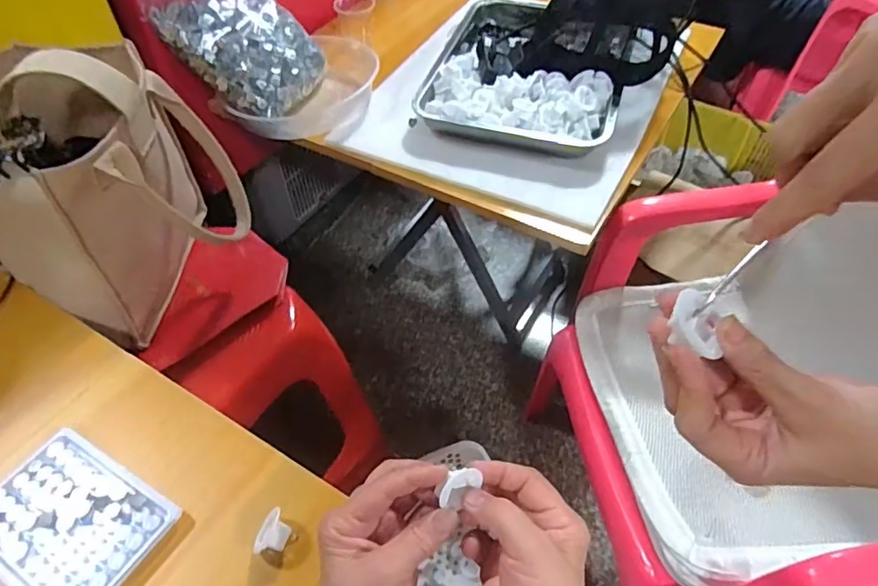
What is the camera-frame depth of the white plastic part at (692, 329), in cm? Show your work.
Opposite edges: (700, 290), (700, 357)
Real size parallel to the image plane: about 3.0 cm
Apparent size = 357 - 290 = 67 px
Focal length: about 560 px
Depth = focal length * real size / apparent size = 560 * 3.0 / 67 = 25.1 cm
